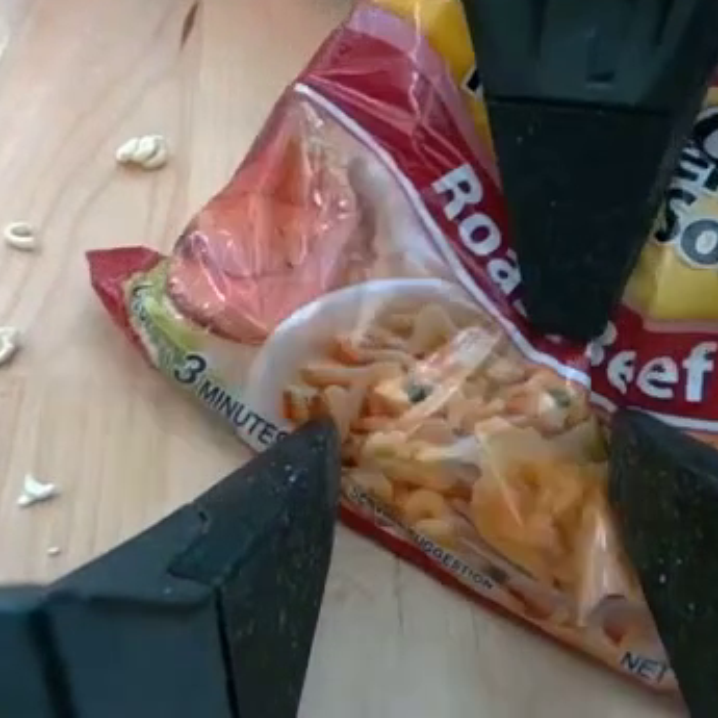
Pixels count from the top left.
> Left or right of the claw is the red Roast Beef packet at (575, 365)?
right
